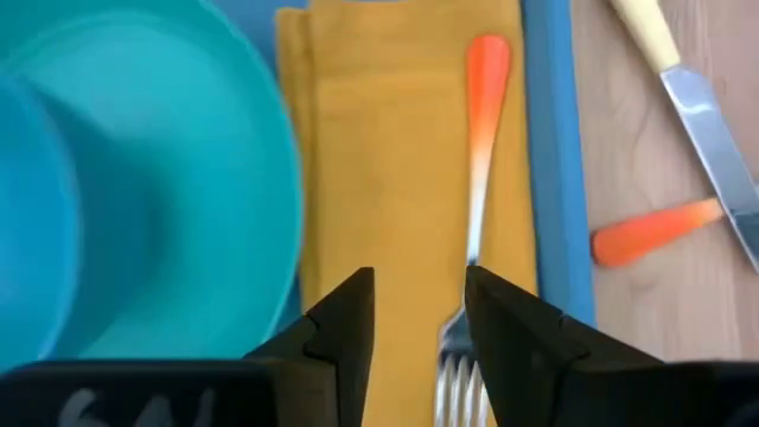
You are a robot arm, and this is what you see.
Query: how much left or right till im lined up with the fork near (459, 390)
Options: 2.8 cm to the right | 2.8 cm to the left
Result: 2.8 cm to the right
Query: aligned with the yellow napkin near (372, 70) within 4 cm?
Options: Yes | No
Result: No
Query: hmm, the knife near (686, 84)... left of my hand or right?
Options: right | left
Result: right
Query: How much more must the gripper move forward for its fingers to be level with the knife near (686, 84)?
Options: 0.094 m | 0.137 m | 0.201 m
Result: 0.094 m
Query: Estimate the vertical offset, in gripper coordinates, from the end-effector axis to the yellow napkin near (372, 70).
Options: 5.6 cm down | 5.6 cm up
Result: 5.6 cm up
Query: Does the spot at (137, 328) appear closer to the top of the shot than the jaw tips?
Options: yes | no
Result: no
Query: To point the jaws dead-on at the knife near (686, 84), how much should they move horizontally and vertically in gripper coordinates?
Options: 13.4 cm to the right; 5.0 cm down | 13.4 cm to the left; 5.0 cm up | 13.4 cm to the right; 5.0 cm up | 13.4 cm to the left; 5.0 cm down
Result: 13.4 cm to the right; 5.0 cm up
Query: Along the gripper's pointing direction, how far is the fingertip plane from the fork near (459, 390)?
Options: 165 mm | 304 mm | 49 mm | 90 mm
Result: 49 mm
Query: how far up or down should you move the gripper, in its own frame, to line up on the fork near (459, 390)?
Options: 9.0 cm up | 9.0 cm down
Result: 9.0 cm down
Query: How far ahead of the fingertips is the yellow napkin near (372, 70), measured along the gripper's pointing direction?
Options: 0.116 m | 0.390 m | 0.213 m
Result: 0.116 m
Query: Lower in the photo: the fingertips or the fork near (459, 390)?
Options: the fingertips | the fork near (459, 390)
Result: the fork near (459, 390)
